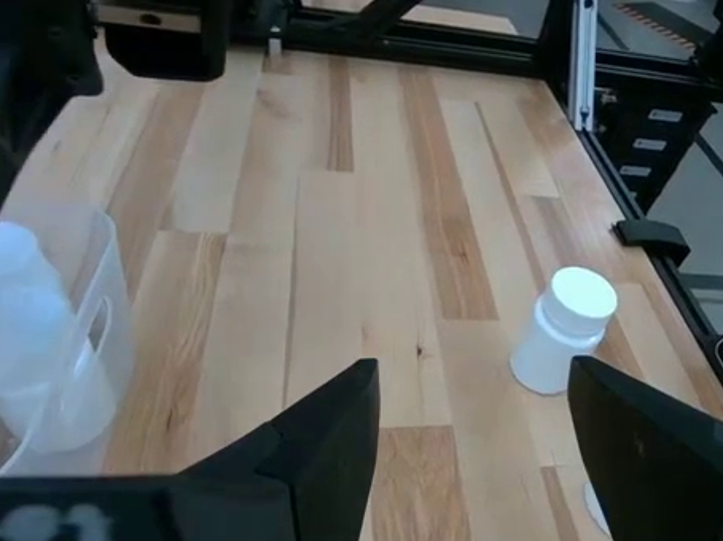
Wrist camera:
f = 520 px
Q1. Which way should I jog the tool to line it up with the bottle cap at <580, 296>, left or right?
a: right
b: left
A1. a: right

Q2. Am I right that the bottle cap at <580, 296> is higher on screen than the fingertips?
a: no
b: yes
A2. b: yes

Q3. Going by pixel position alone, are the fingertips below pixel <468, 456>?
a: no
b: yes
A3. a: no

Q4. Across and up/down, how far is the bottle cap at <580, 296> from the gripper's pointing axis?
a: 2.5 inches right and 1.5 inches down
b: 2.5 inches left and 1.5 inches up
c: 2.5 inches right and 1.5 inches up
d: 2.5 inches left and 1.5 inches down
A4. a: 2.5 inches right and 1.5 inches down

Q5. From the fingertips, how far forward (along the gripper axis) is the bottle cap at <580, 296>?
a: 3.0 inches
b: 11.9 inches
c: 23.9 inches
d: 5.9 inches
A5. d: 5.9 inches

